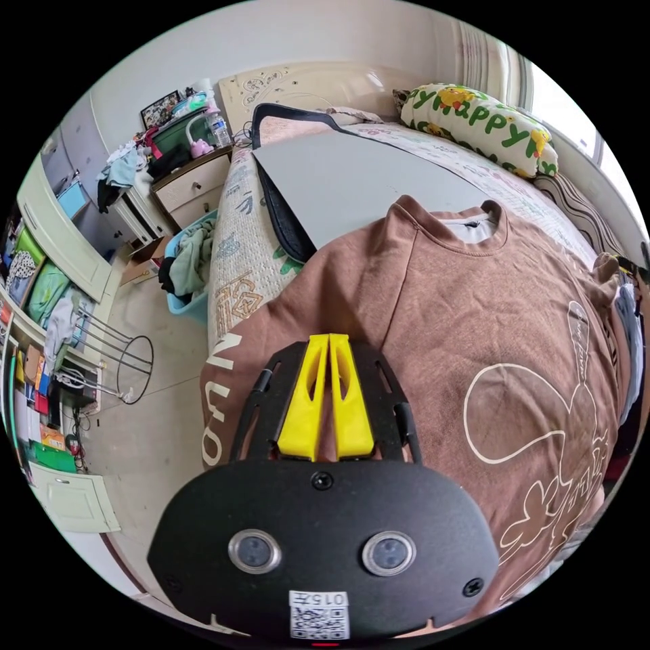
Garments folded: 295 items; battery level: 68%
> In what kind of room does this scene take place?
The scene takes place in a cluttered bedroom.
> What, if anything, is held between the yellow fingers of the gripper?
The yellow fingers do not appear to be holding anything.
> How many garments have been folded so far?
A total of 295 items have been folded so far.
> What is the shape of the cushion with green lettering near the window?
The cushion is roughly cylindrical, like a bolster.
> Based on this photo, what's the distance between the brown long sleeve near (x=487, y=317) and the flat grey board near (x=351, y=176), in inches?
approximately 15 inches
